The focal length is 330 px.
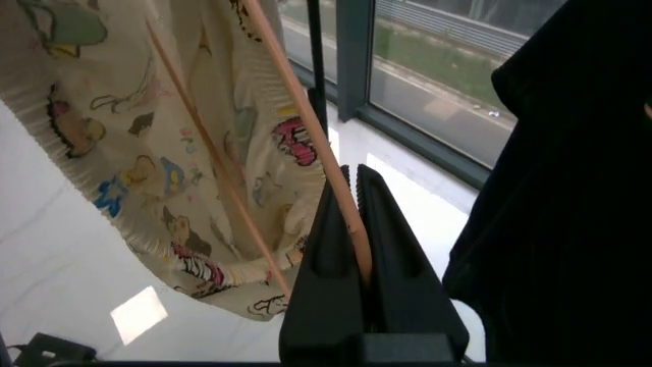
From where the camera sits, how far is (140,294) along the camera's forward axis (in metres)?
1.05

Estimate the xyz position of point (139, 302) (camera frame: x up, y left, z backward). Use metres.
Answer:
(-0.375, 0.589, -1.033)

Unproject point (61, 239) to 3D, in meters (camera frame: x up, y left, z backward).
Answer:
(-0.210, 0.996, -1.228)

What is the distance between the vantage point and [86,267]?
3.725ft

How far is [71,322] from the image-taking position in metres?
1.00

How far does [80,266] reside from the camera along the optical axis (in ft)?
3.74

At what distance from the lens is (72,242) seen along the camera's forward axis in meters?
1.21

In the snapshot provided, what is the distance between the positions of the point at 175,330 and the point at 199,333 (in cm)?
7.4

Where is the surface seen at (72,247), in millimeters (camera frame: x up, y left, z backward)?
(-234, 930, -1198)

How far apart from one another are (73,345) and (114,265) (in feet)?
0.90

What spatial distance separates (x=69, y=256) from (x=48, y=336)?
12.23 inches

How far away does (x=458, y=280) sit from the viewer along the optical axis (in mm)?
612

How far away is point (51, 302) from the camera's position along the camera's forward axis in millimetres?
1051

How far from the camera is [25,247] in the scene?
1209 mm

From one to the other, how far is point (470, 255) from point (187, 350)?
0.81 m

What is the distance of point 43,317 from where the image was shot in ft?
3.33

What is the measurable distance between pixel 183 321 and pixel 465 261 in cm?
82.4
